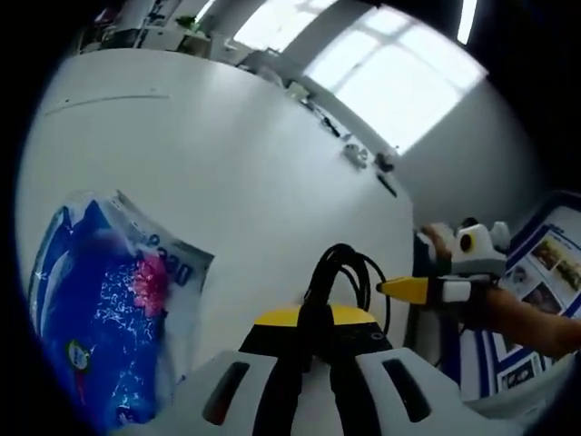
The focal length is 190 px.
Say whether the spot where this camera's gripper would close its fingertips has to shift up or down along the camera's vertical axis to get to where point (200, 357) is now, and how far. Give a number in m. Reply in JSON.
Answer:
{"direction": "down", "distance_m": 0.038}

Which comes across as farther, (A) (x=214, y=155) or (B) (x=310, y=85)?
(B) (x=310, y=85)

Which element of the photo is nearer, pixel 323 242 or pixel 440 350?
pixel 323 242

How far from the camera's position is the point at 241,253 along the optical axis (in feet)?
0.546

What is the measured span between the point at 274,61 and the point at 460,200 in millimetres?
2718

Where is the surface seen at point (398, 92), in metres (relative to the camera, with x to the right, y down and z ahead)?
(1.033, -1.519, 1.668)

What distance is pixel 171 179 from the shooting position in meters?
0.156

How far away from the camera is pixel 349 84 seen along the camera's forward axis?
1.880 m

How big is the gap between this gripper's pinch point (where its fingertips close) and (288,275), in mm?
65

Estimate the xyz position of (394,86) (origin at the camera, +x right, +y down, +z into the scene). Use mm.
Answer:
(998, -1594, 1660)

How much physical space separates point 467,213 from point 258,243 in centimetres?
246.3

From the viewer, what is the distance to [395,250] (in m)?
0.433

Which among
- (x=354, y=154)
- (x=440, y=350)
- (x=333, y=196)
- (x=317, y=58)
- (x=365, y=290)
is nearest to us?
(x=365, y=290)

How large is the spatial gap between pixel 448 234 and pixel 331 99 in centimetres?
199.5

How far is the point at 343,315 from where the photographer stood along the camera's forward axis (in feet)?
0.302

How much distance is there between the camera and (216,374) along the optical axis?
0.045 meters

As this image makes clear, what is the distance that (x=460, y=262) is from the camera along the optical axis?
0.190 meters

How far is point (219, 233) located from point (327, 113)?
1556 millimetres

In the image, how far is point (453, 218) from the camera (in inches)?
71.76

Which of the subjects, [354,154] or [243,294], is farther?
[354,154]

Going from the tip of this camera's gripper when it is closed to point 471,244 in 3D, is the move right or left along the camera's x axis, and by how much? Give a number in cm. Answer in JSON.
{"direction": "right", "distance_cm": 20.6}

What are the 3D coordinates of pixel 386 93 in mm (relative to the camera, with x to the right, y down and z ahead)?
(904, -1521, 1735)

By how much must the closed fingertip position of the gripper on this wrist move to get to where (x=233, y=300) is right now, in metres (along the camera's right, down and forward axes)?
(-0.056, 0.009, 0.010)

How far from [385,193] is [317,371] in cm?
75.0

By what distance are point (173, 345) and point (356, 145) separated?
839mm

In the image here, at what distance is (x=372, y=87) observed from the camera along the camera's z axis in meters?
1.779

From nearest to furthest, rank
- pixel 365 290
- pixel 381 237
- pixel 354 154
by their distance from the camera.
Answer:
pixel 365 290 < pixel 381 237 < pixel 354 154
